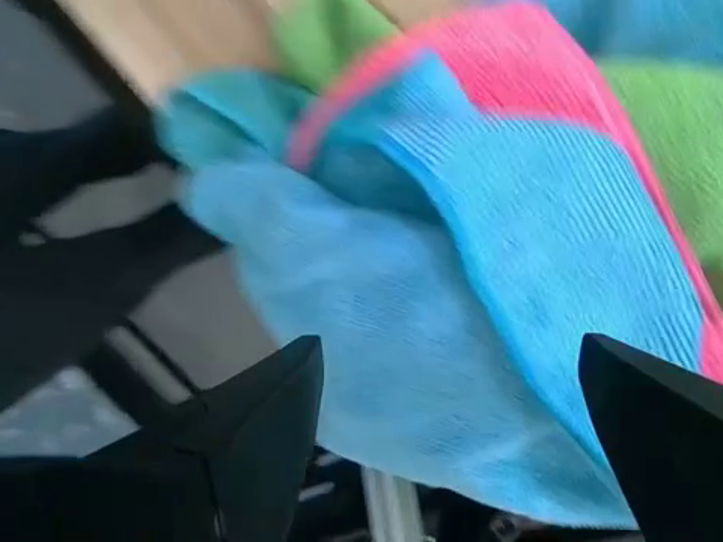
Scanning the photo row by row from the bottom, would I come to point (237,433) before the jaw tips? Yes.
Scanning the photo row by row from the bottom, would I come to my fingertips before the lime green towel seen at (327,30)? Yes.
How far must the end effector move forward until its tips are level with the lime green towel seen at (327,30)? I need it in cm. 13.1 centimetres from the fingertips.
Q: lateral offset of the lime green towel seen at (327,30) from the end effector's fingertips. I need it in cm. Best guess: 4.6 centimetres left.
